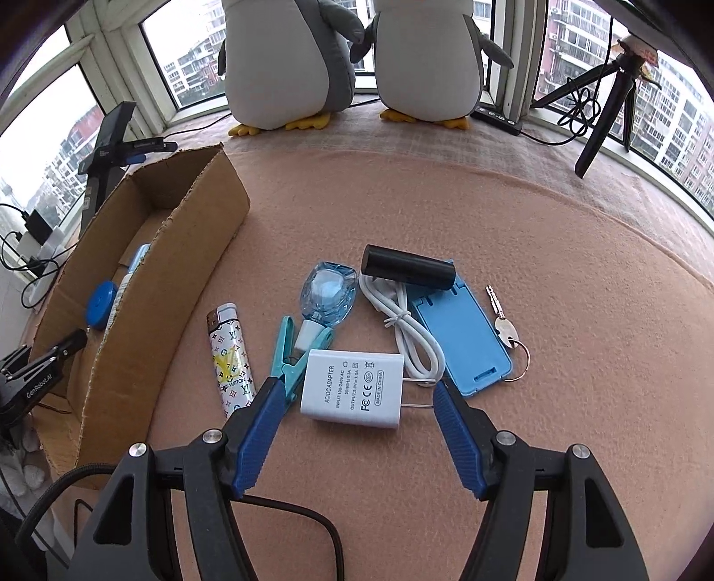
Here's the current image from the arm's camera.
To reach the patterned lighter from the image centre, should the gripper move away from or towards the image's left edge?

towards

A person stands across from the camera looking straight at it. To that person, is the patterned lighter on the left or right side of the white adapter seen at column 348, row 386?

right

